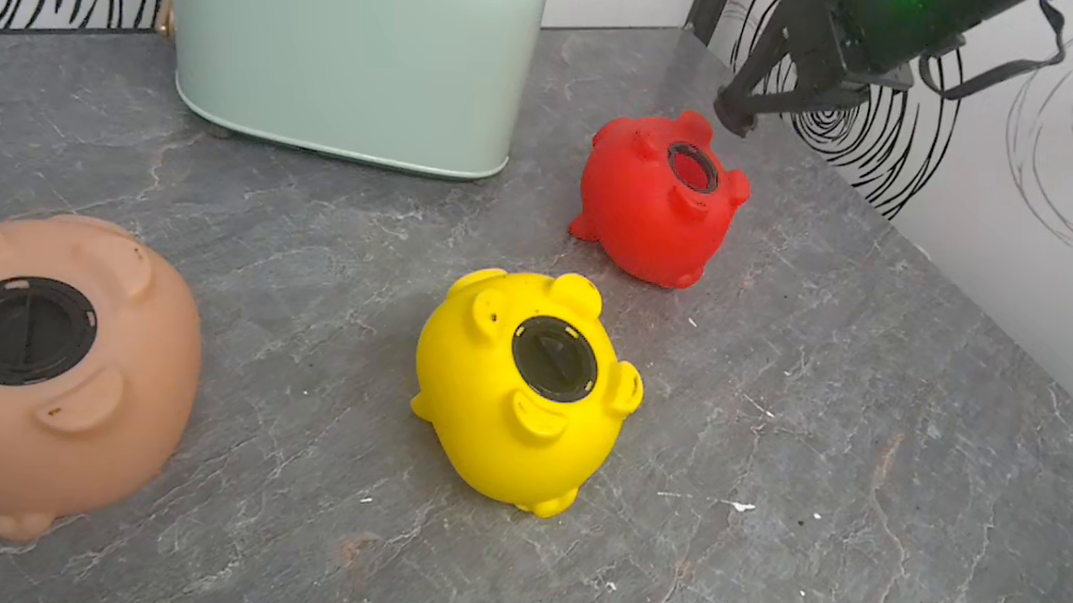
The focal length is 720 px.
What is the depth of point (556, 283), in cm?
37.1
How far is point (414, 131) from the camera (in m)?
0.504
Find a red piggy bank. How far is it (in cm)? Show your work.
Position in the image: (662, 196)
Opposite edges: (616, 263), (701, 116)
Size in the image = sqrt((701 - 616)**2 + (263 - 116)**2) = 170 px
Physical size ~ 12.1 cm
Distance = focal length * physical size / size in the image = 720 * 12.1 / 170 = 51.2 cm
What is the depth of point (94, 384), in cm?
26.3
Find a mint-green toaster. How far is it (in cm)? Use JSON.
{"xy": [356, 32], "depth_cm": 44.7}
